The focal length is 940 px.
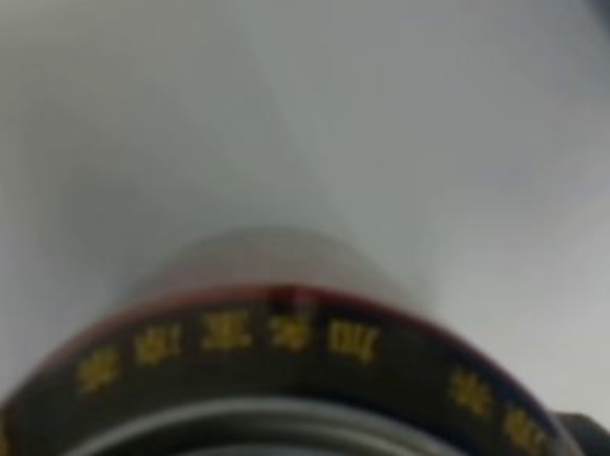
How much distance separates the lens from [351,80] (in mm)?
181

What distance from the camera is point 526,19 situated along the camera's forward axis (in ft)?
0.609

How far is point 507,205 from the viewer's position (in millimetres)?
184

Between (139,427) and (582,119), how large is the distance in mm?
141

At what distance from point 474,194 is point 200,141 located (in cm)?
5.3

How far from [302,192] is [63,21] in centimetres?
5.5

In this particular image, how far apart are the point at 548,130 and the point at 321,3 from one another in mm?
50

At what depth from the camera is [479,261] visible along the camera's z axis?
0.600 feet

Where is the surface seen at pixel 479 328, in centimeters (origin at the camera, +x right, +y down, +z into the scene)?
(3.3, 1.9, 18.2)

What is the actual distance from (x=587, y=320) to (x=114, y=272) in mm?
90

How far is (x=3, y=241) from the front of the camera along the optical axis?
0.172 m

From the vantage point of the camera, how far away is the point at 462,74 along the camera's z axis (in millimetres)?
184

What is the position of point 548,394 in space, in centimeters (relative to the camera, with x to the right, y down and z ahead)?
(4.6, 3.2, 18.3)

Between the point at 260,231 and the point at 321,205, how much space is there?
0.013m

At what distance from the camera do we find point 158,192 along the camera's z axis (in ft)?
0.576

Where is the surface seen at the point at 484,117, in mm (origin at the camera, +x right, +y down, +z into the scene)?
(34, -21, 184)

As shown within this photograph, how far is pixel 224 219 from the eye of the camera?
17.7 centimetres

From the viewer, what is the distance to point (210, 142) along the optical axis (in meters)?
0.177
